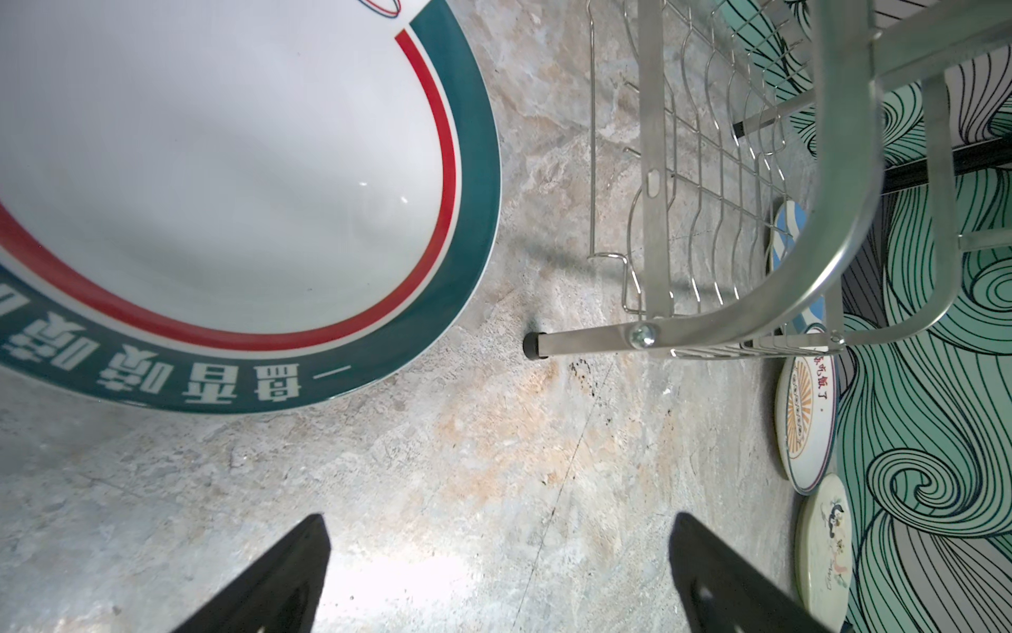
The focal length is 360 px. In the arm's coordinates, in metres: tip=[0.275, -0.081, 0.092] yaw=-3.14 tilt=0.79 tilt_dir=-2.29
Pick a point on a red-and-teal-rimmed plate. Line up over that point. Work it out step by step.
Red-and-teal-rimmed plate: pixel (251, 156)
Spot straight below the gripper: (391, 457)
Gap right in the image ≈ -0.061 m
Gap up in the image ≈ 0.115 m
Image right, in the arm's axes = (cos(yaw), sin(yaw)) = (cos(-3.14), sin(-3.14)) = (-1.000, -0.002)
Image up, in the arm's axes = (-sin(yaw), cos(yaw)) = (0.002, -1.000)
Move = gap right · image right + gap up · image up = -0.061 · (-1.000, -0.002) + 0.115 · (0.002, -1.000) = (0.061, -0.115) m
Target = tip + move = (0.275, -0.081) + (0.061, -0.115) = (0.336, -0.196) m
Length of the move = √(0.061² + (-0.115)²) = 0.130 m
Lined up before moving (within 0.02 m)? 0.130 ≥ 0.02, so no
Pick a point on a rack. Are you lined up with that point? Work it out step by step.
Rack: pixel (725, 172)
Spot straight below the gripper: (391, 457)
Gap right in the image ≈ 0.363 m
Gap up in the image ≈ 0.234 m
Image right, in the arm's axes = (cos(yaw), sin(yaw)) = (cos(-3.14), sin(-3.14)) = (-1.000, -0.002)
Image up, in the arm's axes = (-sin(yaw), cos(yaw)) = (0.002, -1.000)
Move = gap right · image right + gap up · image up = 0.363 · (-1.000, -0.002) + 0.234 · (0.002, -1.000) = (-0.363, -0.235) m
Target = tip + move = (0.275, -0.081) + (-0.363, -0.235) = (-0.088, -0.316) m
Length of the move = √((-0.363)² + (-0.235)²) = 0.432 m
Lined up (within 0.02 m)? 0.432 ≥ 0.02, so no
